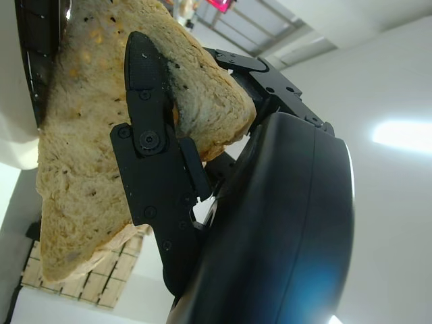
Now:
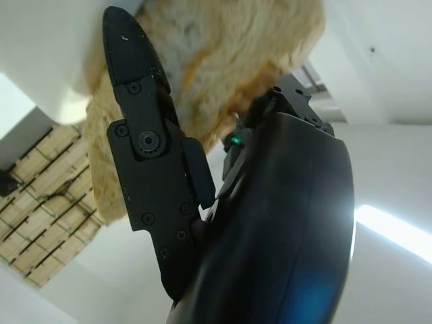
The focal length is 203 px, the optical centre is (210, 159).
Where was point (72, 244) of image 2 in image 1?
[125, 261]
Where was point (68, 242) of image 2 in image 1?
[120, 261]
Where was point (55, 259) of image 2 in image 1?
[116, 279]
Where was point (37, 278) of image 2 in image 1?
[107, 301]
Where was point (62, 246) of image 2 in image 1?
[116, 266]
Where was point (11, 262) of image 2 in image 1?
[79, 297]
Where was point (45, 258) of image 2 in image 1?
[107, 282]
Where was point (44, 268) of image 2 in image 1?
[109, 291]
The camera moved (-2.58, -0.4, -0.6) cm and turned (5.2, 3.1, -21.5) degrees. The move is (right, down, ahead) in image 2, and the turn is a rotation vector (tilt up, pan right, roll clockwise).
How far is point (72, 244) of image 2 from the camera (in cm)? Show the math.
In image 1: (125, 261)
Lens distortion: small
Without the rotation = (125, 261) rotated by (-5.2, -3.1, 21.5) degrees = (70, 244)
Shift in x = 70 - 72 = -2 px, too small to triangulate
Estimated depth ≈ 263.9 cm
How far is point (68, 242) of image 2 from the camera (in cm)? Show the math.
In image 1: (120, 261)
Lens distortion: small
Without the rotation = (120, 261) rotated by (-5.2, -3.1, 21.5) degrees = (65, 242)
Shift in x = 65 - 68 = -3 px, too small to triangulate
Estimated depth ≈ 263.6 cm
